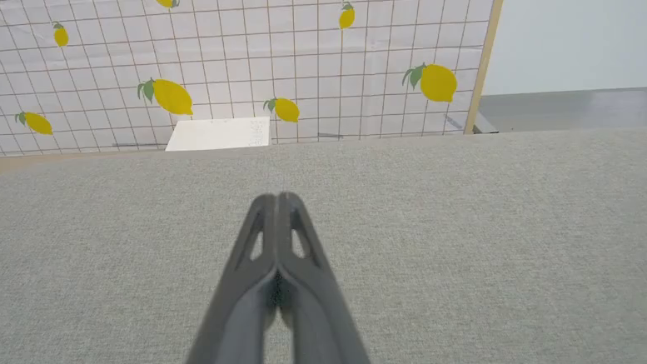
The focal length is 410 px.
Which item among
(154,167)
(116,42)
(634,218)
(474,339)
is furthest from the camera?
(116,42)

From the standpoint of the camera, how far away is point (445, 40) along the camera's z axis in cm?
88.7

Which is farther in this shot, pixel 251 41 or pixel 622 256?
pixel 251 41

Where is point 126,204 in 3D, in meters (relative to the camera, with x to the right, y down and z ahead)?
(-0.179, 0.020, 0.350)

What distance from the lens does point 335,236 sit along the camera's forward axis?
316 millimetres

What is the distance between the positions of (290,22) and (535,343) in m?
0.736

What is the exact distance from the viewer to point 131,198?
357 mm

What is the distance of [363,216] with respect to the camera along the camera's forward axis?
335 millimetres

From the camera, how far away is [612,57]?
1158 millimetres

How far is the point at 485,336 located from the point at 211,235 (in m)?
0.198

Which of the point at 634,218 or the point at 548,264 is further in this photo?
the point at 634,218

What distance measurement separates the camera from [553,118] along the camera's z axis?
1.234 meters

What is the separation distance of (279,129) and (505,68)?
628 millimetres

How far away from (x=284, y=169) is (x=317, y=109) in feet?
1.891

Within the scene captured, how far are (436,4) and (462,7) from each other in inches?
2.07

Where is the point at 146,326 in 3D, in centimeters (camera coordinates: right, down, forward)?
(-11.2, 9.3, 24.6)

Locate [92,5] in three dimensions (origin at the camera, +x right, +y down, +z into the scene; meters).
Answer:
(-0.462, -0.358, 0.750)

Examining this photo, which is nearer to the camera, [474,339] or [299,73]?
[474,339]

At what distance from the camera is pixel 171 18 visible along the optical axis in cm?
78.7

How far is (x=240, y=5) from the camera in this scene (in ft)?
2.599

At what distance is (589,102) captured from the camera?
1.236m

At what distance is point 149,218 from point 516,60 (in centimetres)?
108.5

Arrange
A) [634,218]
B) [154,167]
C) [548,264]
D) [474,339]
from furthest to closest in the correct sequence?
[154,167] > [634,218] > [548,264] > [474,339]
